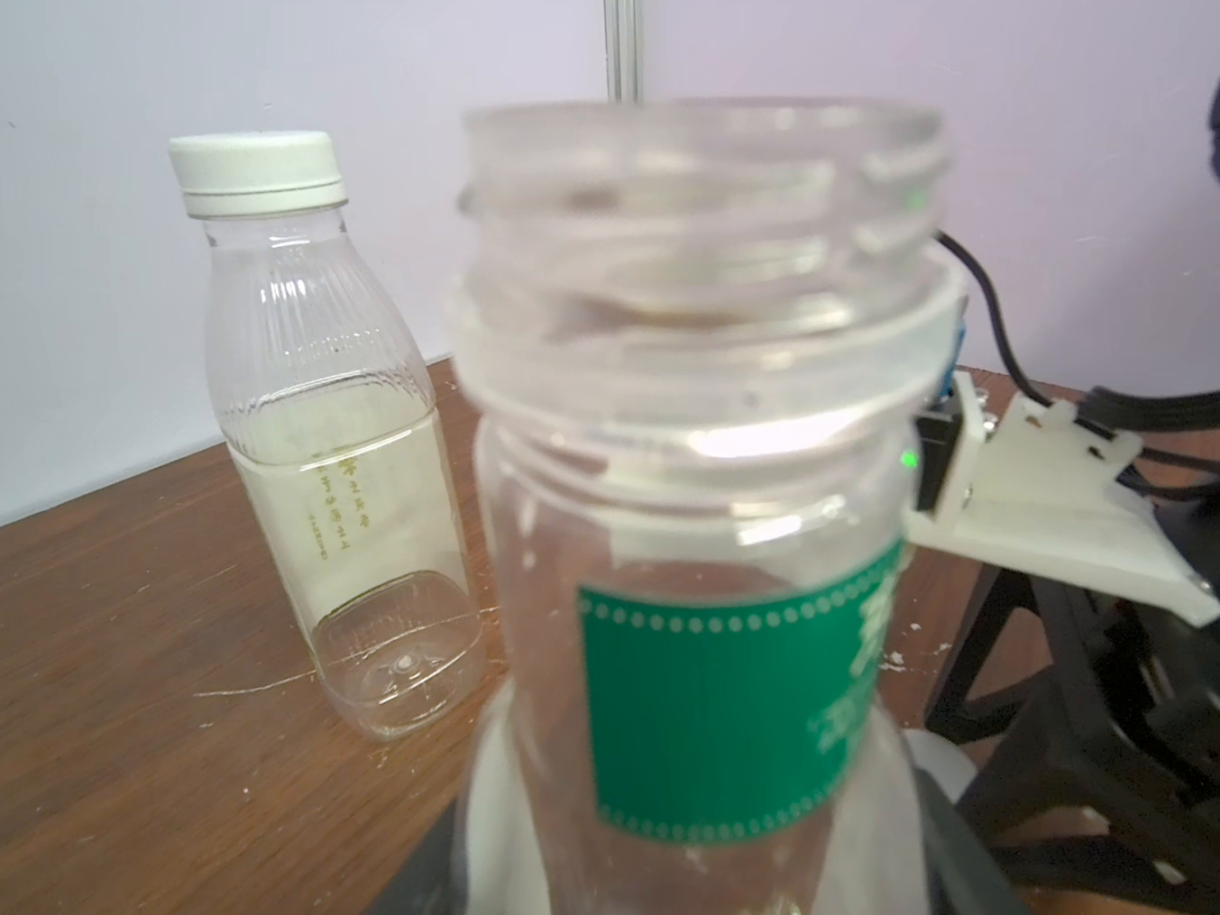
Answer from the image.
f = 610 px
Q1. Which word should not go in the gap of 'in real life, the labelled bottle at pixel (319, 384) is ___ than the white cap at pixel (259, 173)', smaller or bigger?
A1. smaller

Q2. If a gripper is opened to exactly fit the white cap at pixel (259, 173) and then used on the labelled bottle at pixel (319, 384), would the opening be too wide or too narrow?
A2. too narrow

